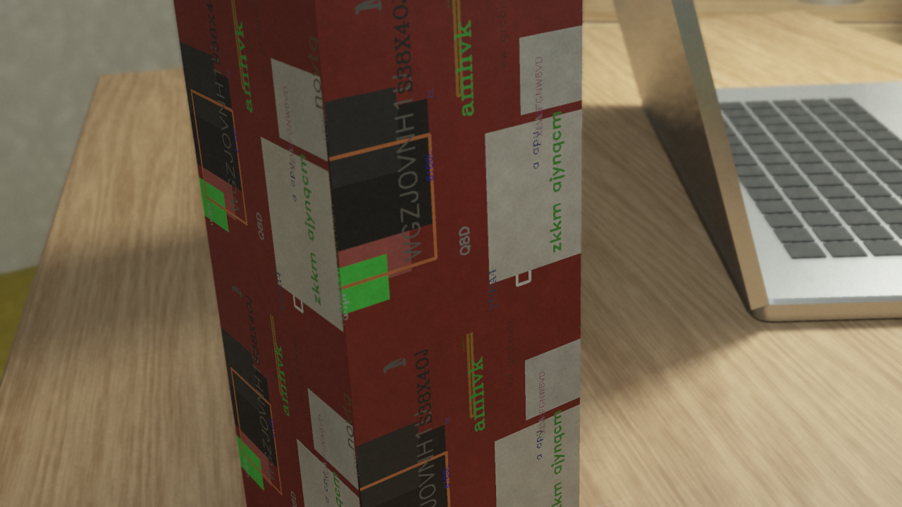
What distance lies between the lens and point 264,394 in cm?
28.3

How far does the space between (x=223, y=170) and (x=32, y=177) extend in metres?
2.671

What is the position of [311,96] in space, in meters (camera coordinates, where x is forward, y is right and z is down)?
(0.213, -0.028, -0.031)

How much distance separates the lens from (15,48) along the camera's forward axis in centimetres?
261.0

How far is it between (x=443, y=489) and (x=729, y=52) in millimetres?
745

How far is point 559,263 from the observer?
0.854ft

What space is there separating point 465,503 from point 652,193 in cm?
38.5

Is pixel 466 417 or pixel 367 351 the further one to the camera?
pixel 466 417

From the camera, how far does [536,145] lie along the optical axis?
9.61 inches

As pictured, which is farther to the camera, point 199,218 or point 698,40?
point 199,218

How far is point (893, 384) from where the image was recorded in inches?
16.54

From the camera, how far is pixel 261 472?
0.302m

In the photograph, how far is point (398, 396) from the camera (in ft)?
0.800

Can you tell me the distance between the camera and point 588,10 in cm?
140.6

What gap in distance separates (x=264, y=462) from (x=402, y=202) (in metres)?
0.107

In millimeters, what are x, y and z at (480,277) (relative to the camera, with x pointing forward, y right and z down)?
(247, 7, 6)

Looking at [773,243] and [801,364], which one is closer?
[801,364]
